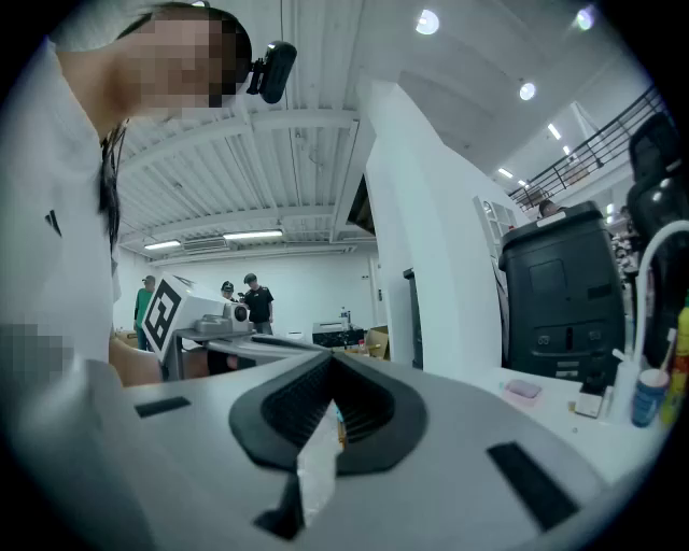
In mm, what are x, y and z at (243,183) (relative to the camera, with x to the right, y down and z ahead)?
(-1377, -1297, 1950)

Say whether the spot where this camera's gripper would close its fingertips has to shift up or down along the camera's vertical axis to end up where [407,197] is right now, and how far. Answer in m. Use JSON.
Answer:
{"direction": "up", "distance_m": 0.385}

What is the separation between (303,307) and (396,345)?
2.79 m

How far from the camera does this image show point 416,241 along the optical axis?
62.1cm

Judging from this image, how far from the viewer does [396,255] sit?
1.43 metres

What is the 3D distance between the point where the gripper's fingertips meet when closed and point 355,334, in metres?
1.55

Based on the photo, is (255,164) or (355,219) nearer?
(255,164)

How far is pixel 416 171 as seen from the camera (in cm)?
54.9

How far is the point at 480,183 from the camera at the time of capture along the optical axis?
213.3 cm

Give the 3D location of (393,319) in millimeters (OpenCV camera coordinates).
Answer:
(474, 402, 1382)

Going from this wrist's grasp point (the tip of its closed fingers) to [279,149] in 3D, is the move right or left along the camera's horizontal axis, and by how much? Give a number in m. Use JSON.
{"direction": "left", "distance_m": 0.701}

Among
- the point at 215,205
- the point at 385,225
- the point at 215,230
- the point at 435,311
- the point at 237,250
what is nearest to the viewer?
the point at 435,311

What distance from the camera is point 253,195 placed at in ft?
7.27

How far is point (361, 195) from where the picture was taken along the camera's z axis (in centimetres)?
268.2

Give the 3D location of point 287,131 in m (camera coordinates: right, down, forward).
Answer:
(-0.554, -1.513, 1.355)

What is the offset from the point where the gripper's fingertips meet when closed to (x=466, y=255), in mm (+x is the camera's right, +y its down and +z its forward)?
(437, -116, 364)

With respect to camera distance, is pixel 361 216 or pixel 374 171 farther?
pixel 361 216

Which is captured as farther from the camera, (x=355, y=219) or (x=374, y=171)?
(x=355, y=219)

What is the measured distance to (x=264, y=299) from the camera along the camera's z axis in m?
2.56

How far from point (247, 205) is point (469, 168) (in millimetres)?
4175

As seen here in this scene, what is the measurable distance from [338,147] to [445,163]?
1580 millimetres

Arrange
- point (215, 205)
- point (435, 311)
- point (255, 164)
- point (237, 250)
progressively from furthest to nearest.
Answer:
point (237, 250) > point (215, 205) > point (255, 164) > point (435, 311)

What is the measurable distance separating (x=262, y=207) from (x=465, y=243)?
117.76 inches

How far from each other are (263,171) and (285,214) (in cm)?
103.1

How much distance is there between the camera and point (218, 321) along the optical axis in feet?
0.44

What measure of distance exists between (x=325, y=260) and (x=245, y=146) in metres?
2.92

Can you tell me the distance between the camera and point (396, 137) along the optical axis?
0.62 metres
